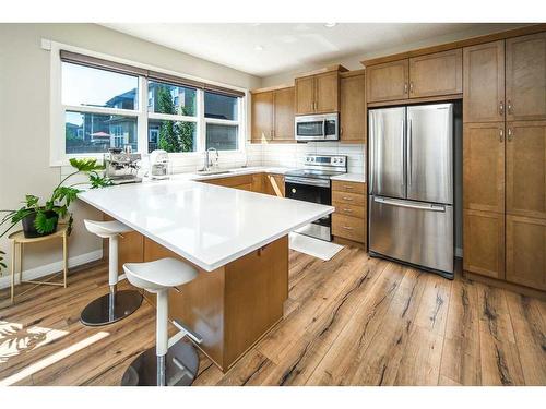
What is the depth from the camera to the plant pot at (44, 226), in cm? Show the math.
Edges: (21, 224), (58, 224)
Real size across the view ≈ 31.9 cm
Size in the image = 58 - 21 = 37 px
Focal length ≈ 270 px
Depth = focal length · real size / size in the image = 270 · 31.9 / 37 = 232.8 cm
